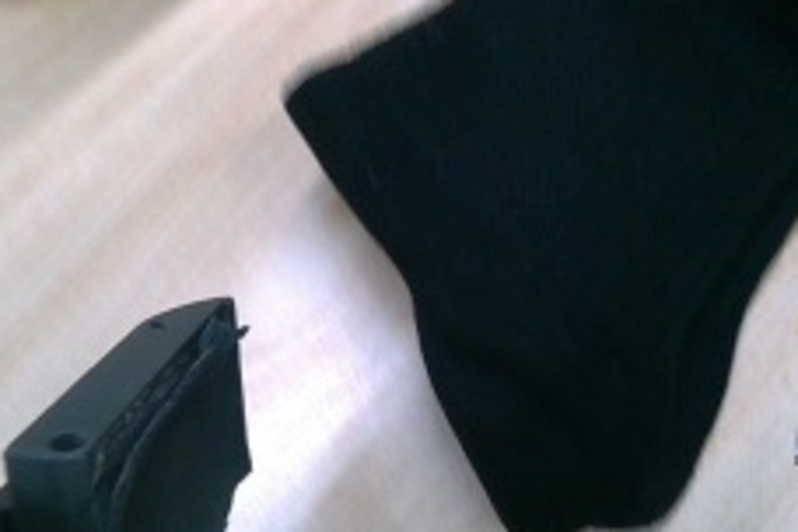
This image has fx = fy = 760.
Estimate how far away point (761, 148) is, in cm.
16.5
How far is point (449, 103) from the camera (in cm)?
16.4
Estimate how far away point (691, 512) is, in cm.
14.4
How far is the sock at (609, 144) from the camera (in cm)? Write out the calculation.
Actual size ≈ 9.2 cm
Edges: (410, 28), (779, 243)
Apparent size = √((779 - 410)² + (243 - 28)²) = 427 px
Depth = focal length · actual size / apparent size = 760 · 9.2 / 427 = 16.4 cm
